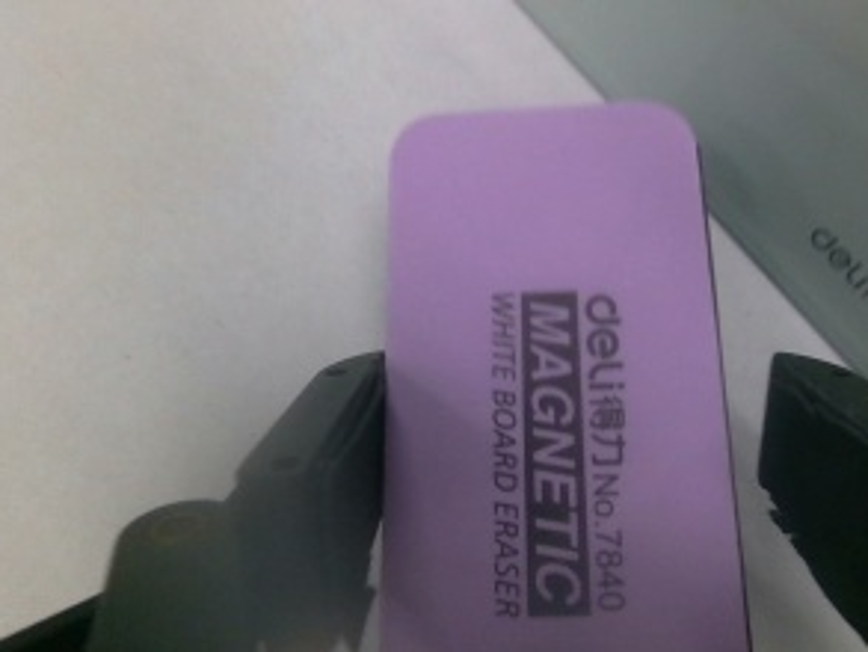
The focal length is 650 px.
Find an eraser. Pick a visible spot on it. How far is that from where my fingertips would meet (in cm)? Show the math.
Where the fingertips would meet: pixel (571, 392), depth ≈ 11.2 cm
Eraser: pixel (546, 223), depth ≈ 8.4 cm
Ahead = object depth − fingertip depth = 8.4 − 11.2 = -2.8 cm
Right of the fingertips ≈ -0.5 cm
Down from the fingertips ≈ -2.4 cm
Total distance = √(ahead² + right² + down²) = √((-2.8)² + (-0.5)² + (-2.4)²) = 3.7 cm
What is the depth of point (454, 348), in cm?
8.5
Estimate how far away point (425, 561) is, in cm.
7.8
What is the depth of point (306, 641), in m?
0.068
